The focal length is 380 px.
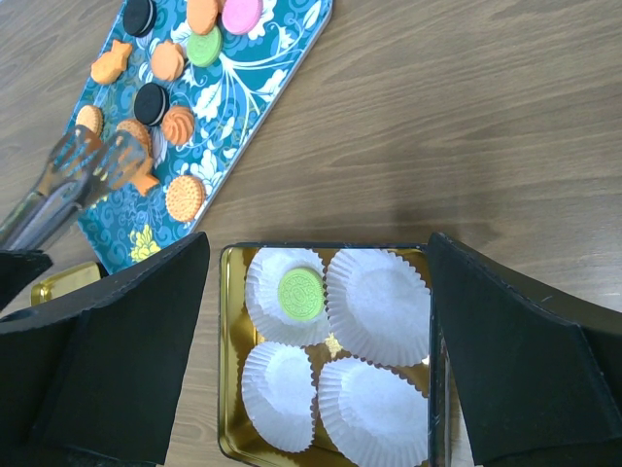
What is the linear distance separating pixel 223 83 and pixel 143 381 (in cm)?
33.2

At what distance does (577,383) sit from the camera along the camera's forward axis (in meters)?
0.064

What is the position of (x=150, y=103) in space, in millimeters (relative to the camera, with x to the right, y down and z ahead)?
(-177, -142, 405)

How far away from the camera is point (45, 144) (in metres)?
0.544

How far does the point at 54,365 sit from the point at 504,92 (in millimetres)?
280

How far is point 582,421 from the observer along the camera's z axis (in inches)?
2.50

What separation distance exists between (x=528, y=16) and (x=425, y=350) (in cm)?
23.2

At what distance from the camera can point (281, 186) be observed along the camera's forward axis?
339mm

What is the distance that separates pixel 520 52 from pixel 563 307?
9.23 inches

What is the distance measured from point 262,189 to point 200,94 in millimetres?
128

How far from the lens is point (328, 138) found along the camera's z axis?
31.7 cm

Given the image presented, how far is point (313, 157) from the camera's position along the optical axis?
1.060 feet

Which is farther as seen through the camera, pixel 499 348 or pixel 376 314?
pixel 376 314

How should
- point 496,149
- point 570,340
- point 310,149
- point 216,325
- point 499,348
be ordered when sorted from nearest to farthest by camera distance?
point 570,340 < point 499,348 < point 496,149 < point 310,149 < point 216,325

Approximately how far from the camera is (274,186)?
1.123 feet

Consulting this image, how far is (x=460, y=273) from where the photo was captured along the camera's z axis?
0.117m

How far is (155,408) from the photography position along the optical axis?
109mm

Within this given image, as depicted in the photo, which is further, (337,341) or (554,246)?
(337,341)

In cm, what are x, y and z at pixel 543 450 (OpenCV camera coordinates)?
(4.6, 4.3, 7.5)

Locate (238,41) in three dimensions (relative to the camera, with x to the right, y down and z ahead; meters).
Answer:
(-0.074, -0.187, 0.362)

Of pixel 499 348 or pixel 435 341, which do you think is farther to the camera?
pixel 435 341

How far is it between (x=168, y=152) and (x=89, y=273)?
199mm

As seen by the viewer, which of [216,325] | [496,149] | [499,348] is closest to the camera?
[499,348]
